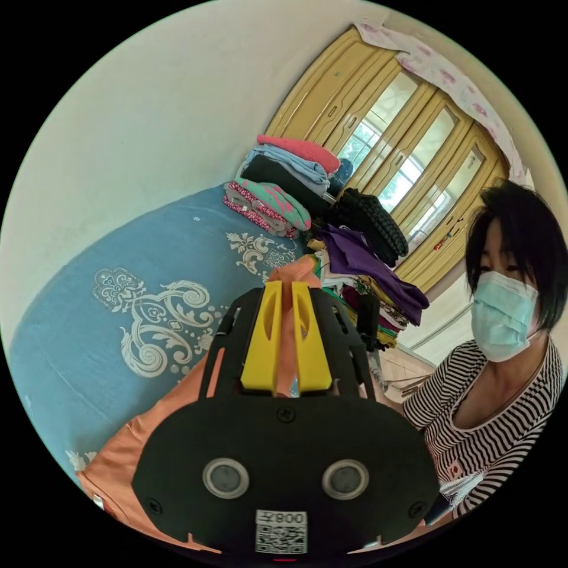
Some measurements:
distance camera point (141, 309)
a. 22.1 cm b. 37.2 cm c. 62.5 cm
b.
I'd like to know which is nearer the camera: point (255, 151) or point (434, 284).
a. point (434, 284) b. point (255, 151)
b.
How far off is point (221, 194) from whoever took this picture?
a. 103.5 cm b. 70.3 cm
a.
Estimate depth: point (175, 318).
a. 42.3 cm b. 29.0 cm c. 61.8 cm
a.
how far is it point (325, 153) to point (310, 218)
a. 9.8 cm b. 20.6 cm c. 43.6 cm d. 4.6 cm
c.
What depth would a depth sensor at the camera report for point (310, 218)?
a. 100.6 cm b. 218.9 cm
a.
What's the depth of point (325, 153) in this frame?
a. 40.2 cm b. 80.3 cm
b.
